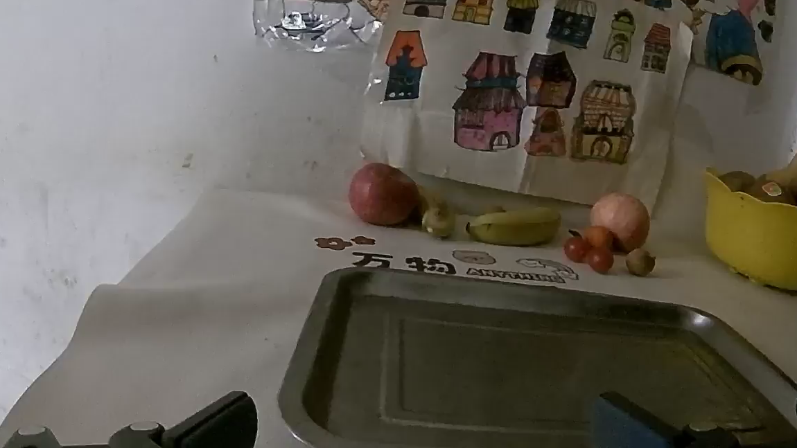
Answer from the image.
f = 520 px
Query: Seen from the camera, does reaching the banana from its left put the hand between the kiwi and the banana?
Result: no
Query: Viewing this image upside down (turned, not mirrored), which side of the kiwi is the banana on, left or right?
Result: right
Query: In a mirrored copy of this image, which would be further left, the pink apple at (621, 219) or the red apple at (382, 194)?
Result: the pink apple
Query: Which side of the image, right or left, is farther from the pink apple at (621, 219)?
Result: left
